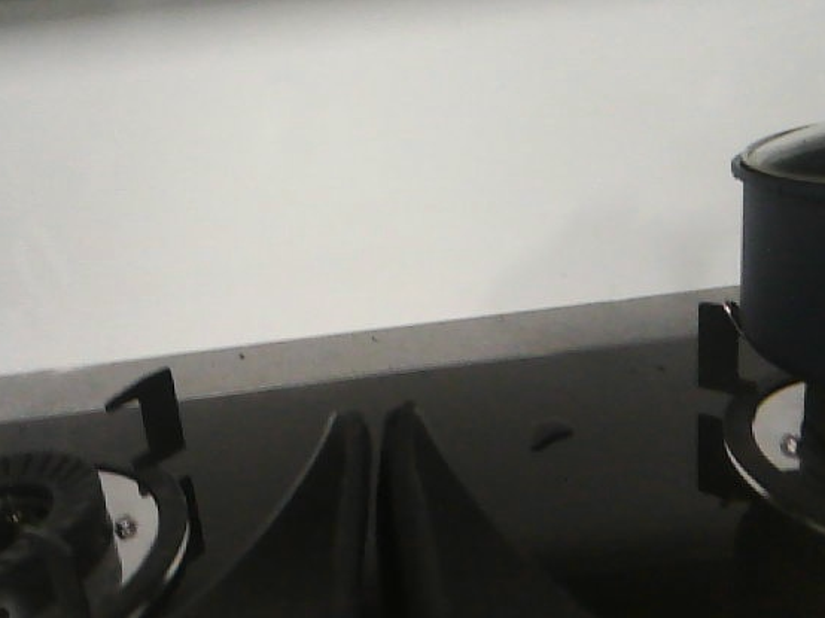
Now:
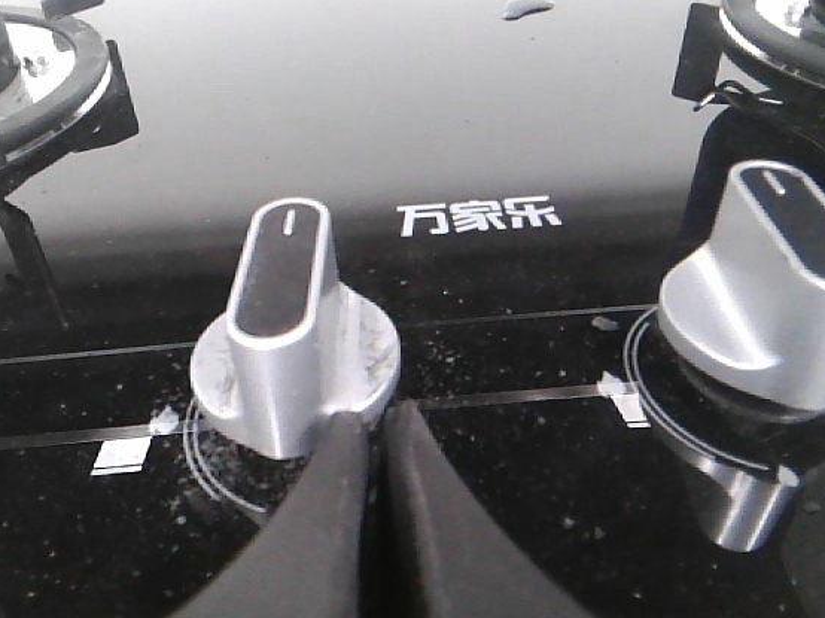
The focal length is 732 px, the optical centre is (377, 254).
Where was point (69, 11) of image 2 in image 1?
[154, 460]
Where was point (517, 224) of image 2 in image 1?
out of view
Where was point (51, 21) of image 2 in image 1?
[138, 472]
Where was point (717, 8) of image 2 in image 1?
[721, 431]
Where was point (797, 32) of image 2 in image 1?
[796, 464]
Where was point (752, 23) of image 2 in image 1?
[754, 461]
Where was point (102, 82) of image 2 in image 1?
[182, 544]
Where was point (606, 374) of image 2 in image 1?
out of view
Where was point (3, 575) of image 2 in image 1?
out of view
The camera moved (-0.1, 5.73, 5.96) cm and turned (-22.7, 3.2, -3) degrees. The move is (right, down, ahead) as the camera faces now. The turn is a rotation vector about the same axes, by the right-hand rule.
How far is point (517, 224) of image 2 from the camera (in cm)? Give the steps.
In image 1: out of view, so can't triangulate
Depth by eye ≈ 21.9 cm
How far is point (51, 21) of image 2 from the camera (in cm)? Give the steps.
In image 1: (138, 472)
Lens distortion: small
With the camera's turn undone = (138, 472) rotated by (22.7, -3.2, 3) degrees = (97, 163)
Disparity in y = 163 - 21 = 142 px
Pixels from centre = 163 - 254 = -91 px
Depth = (focal length × move down - pixels from centre × move ahead) / disparity = (732 × 5.73 - (-91) × 5.96) / 142 = (4194.36 - (-542.36)) / 142 = 4736.72 / 142 = 33.4 cm
